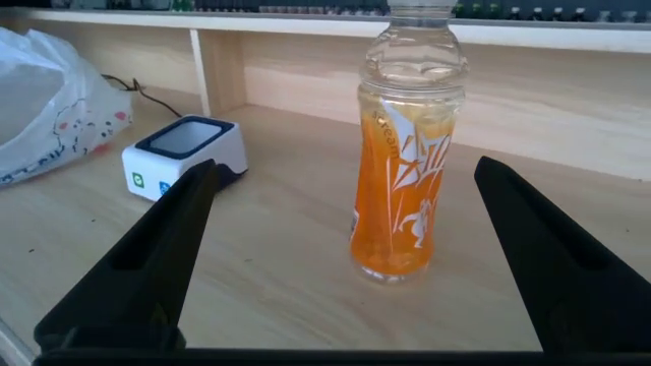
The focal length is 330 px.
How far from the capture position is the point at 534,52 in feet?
1.241

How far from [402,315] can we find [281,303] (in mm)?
80

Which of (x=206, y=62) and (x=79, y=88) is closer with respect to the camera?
(x=79, y=88)

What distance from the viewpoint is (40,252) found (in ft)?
0.887

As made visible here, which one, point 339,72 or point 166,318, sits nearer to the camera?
point 166,318

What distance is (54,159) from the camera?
418 millimetres

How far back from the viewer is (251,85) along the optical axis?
0.656 m

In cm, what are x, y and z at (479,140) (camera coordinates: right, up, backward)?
(21.7, 6.1, -46.1)

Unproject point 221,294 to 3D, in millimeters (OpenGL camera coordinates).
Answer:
(-70, -76, -232)

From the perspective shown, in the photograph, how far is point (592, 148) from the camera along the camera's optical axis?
398mm

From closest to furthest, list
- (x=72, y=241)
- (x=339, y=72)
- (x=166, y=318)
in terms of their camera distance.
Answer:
(x=166, y=318) < (x=72, y=241) < (x=339, y=72)

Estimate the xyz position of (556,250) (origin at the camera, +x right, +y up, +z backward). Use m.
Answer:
(0.058, -0.016, -0.082)

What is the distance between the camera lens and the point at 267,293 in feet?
0.759

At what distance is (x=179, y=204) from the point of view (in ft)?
0.310

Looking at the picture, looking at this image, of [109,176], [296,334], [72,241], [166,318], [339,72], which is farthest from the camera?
[339,72]

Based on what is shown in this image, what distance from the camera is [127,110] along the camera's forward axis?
21.25 inches

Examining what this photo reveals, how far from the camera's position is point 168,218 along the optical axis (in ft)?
0.298

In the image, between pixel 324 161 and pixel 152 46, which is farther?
pixel 152 46

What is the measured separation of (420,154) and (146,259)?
0.163 m

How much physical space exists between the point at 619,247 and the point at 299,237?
27.4 centimetres

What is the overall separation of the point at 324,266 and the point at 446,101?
5.69 inches

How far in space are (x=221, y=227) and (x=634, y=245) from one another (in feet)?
1.181
